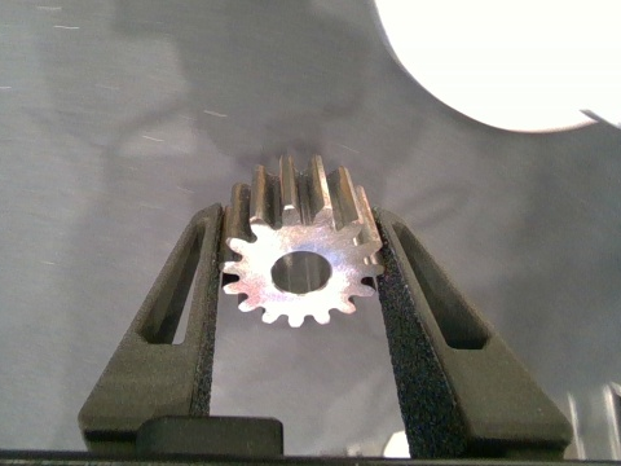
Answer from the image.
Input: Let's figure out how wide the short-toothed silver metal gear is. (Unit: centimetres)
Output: approximately 3.7 centimeters
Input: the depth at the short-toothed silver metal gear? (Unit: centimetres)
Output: approximately 10.1 centimeters
